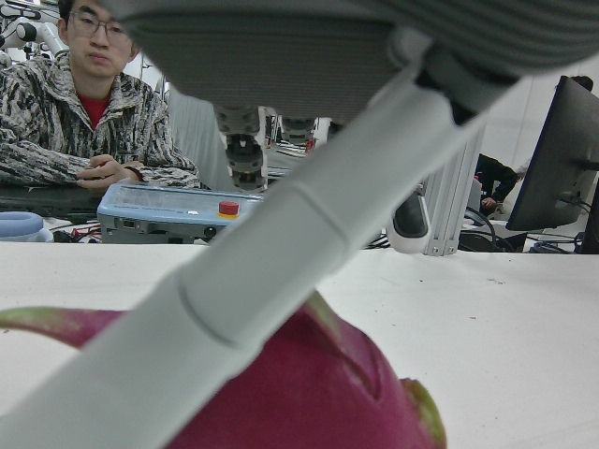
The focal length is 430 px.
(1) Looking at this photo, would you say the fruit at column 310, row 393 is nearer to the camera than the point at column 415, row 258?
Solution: Yes.
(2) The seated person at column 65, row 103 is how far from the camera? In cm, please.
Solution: Its depth is about 106.1 cm.
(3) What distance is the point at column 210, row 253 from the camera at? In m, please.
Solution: Depth: 0.069 m.
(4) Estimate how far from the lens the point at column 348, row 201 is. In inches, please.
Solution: Roughly 2.7 in.
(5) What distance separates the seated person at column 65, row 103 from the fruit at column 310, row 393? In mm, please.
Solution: Somewhere around 1160 mm.
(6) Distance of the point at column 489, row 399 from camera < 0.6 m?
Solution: Yes.
